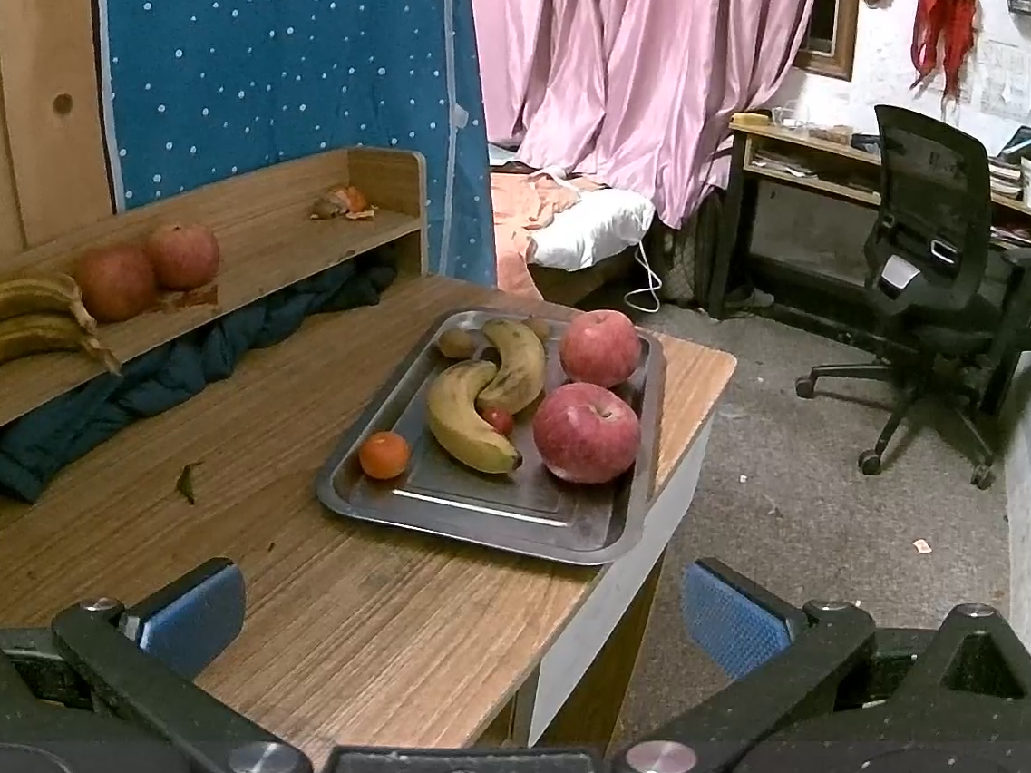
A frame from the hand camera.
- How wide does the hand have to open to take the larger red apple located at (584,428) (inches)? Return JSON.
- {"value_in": 2.7}
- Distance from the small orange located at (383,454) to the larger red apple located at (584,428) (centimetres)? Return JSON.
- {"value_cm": 12.9}
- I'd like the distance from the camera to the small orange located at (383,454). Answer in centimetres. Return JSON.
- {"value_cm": 43.4}
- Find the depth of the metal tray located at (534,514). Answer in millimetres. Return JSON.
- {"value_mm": 417}
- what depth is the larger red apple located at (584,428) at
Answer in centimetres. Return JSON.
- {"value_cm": 41.2}
